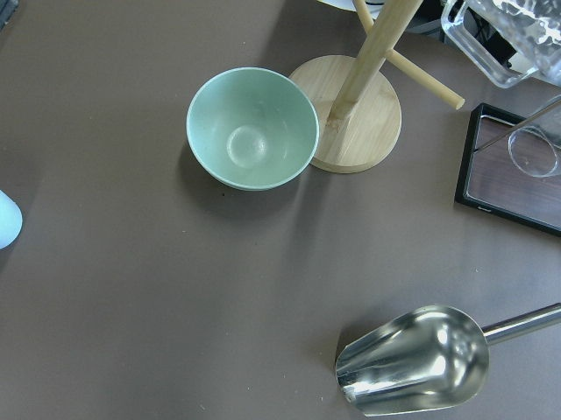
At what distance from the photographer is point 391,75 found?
0.513 meters

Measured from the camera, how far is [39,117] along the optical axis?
0.439m

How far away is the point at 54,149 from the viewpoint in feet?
1.421

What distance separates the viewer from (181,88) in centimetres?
47.0

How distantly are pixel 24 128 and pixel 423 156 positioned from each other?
453 millimetres

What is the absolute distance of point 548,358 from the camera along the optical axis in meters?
0.449

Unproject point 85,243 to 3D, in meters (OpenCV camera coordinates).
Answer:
(-0.200, 0.036, 0.414)

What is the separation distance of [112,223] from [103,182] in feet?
0.152

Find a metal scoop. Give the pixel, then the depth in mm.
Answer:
(417, 360), 402 mm

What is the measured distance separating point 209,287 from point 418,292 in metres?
0.227

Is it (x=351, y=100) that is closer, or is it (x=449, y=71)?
(x=351, y=100)

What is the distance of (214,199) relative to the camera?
1.452ft

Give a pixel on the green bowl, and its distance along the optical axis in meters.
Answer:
(252, 129), 0.459 meters

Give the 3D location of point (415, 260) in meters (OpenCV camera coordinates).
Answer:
(0.151, 0.058, 0.456)

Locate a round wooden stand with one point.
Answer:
(358, 119)

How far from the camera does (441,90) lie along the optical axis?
32.5 centimetres

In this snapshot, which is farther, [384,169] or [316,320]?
[384,169]

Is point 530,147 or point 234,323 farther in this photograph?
point 530,147

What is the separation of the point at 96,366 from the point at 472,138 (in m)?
0.485

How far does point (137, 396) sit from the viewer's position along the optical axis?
15.18 inches
